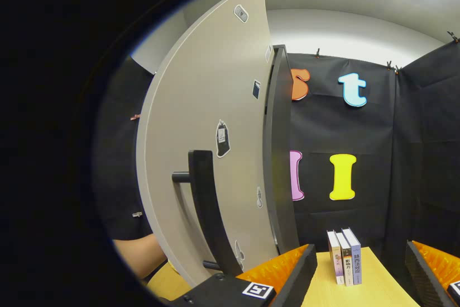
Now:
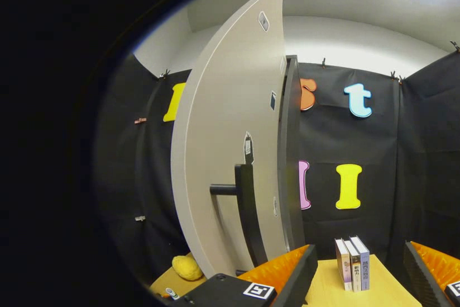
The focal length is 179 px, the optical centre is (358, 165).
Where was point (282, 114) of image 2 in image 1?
[267, 103]
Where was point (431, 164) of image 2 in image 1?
[427, 155]
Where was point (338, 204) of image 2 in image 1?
[332, 195]
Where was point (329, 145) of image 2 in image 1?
[322, 135]
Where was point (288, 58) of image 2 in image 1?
[275, 48]
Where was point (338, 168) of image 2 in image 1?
[332, 158]
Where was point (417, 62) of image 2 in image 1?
[415, 52]
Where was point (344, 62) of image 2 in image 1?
[339, 53]
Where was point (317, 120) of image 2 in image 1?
[310, 110]
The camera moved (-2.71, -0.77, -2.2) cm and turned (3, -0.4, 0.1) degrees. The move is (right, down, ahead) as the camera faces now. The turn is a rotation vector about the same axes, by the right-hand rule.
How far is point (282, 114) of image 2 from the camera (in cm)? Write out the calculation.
Same point in image 1: (267, 103)
Lens distortion: too large to triangulate
Depth ≈ 41.4 cm
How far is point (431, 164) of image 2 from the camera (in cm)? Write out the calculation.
Same point in image 1: (427, 155)
Lens distortion: small
Without the rotation = (427, 155) rotated by (-3, 0.4, -0.1) degrees = (428, 164)
Disparity in x = 428 - 431 = -3 px, too small to triangulate
Depth ≈ 94.4 cm
